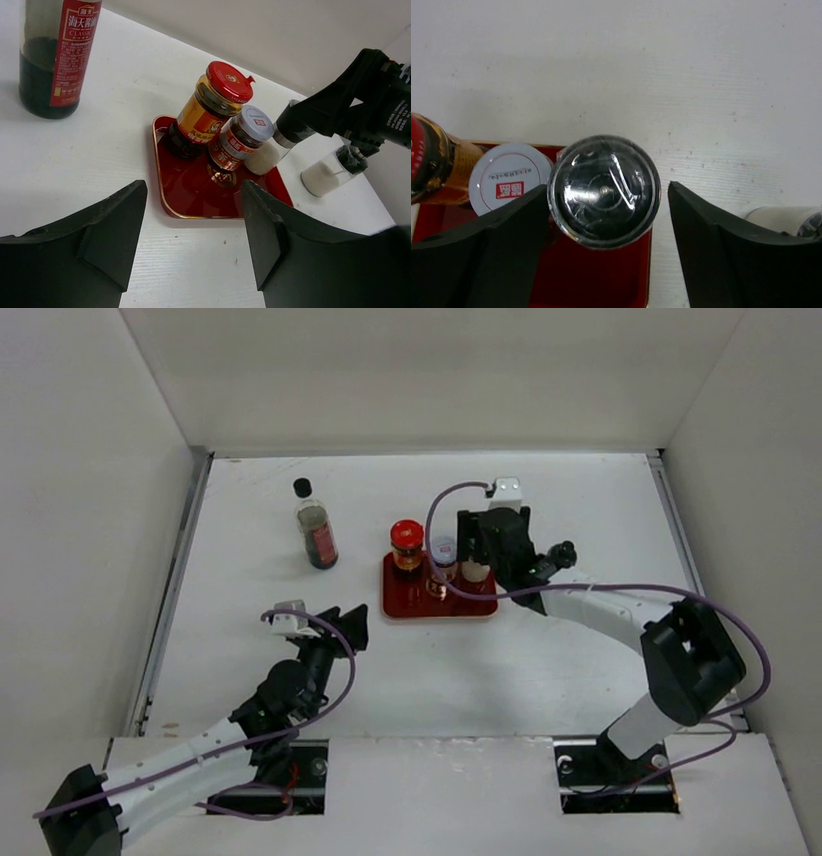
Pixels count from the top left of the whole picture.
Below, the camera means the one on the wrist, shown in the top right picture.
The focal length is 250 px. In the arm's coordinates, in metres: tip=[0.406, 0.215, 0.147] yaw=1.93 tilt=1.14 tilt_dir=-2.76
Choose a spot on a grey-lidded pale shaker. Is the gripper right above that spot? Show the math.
Grey-lidded pale shaker: at (604, 191)
Going straight down, the gripper lands at: (609, 189)
Gap right in the image ~ -0.001 m
Gap up in the image ~ -0.003 m
Image right, in the arm's axes = (cos(yaw), sin(yaw)) = (cos(1.93), sin(1.93)) = (-0.352, 0.936)
Image up, in the arm's axes = (-sin(yaw), cos(yaw)) = (-0.936, -0.352)
Move = gap right * image right + gap up * image up = -0.001 * (-0.352, 0.936) + (-0.003) * (-0.936, -0.352) = (0.003, 0.000) m
Goal = tip + move = (0.406, 0.215) + (0.003, 0.000) = (0.409, 0.215) m
Length of the move = sqrt(0.003**2 + 0.000**2) = 0.003 m
Lined up (within 0.02 m)? 0.003 < 0.02, so yes
